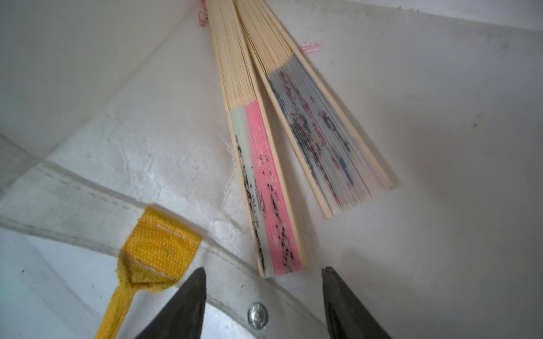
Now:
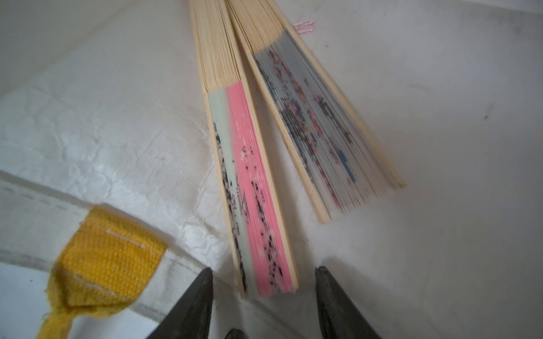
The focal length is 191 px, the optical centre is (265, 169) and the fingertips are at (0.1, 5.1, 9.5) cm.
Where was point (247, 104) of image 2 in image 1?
[262, 119]
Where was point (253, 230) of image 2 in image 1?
[269, 223]
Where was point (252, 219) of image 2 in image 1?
[268, 214]
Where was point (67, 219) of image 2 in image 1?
[129, 216]
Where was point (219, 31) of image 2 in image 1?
[238, 57]
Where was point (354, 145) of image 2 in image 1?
[352, 153]
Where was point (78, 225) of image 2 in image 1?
[137, 221]
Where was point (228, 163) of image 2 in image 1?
[248, 169]
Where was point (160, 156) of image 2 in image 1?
[195, 165]
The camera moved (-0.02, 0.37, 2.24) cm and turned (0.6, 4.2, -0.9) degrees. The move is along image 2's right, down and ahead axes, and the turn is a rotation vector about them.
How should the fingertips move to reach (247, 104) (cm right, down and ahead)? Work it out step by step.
Same point in image 1: (262, 119)
Lens distortion: small
Without the rotation = (262, 119) rotated by (-0.6, -4.2, 0.9) degrees = (249, 121)
Shift in y = 121 - 104 = 17 px
Pixels from centre = 121 - 169 = -48 px
Depth = (focal length * move down - pixels from centre * move ahead) / shift = (191 * 0.37 - (-48) * 2.24) / 17 = (70.67 - (-107.52)) / 17 = 178.19 / 17 = 10.5 cm
Right of the camera ≈ -1.0 cm
Down from the camera ≈ -3.4 cm
From the fingertips = (right, down, depth) - fingertips = (-1.0, -3.4, 10.5) - (0.1, 5.1, 9.5) = (-1.1, -8.5, 1.0) cm
Would closing now pinch that exact spot? no
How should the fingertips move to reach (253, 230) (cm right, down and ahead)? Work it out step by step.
Same point in image 1: (269, 223)
Lens distortion: small
Without the rotation = (269, 223) rotated by (-0.6, -4.2, 0.9) degrees = (254, 225)
Shift in y = 225 - 230 = -5 px, too small to triangulate
Depth ≈ 9.7 cm
Right of the camera ≈ -0.6 cm
Down from the camera ≈ 2.9 cm
From the fingertips = (right, down, depth) - fingertips = (-0.6, 2.9, 9.7) - (0.1, 5.1, 9.5) = (-0.7, -2.2, 0.2) cm
Would closing now pinch that exact spot? no
